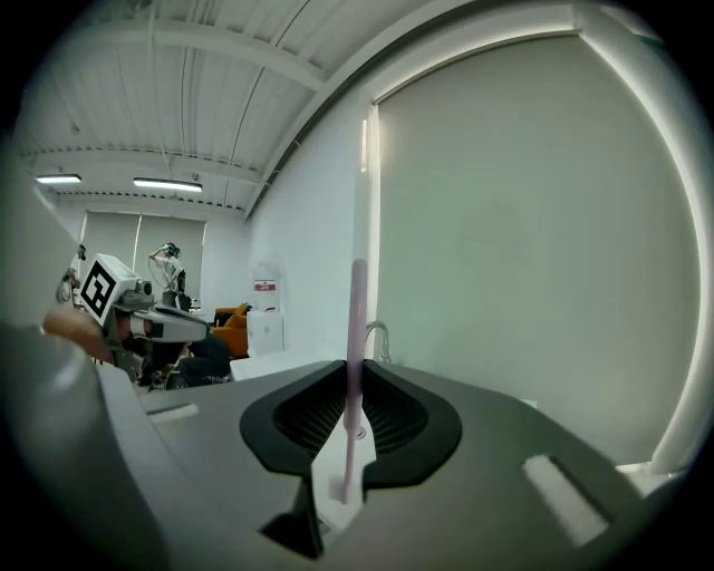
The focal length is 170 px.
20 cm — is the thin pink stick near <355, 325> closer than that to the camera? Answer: yes
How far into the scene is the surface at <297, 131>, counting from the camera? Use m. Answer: 1.376 m
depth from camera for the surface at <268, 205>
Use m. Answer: 2.356 m
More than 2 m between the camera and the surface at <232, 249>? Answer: yes
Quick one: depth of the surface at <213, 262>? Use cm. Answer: 339.9 cm
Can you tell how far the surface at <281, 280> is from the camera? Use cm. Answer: 157.2 cm
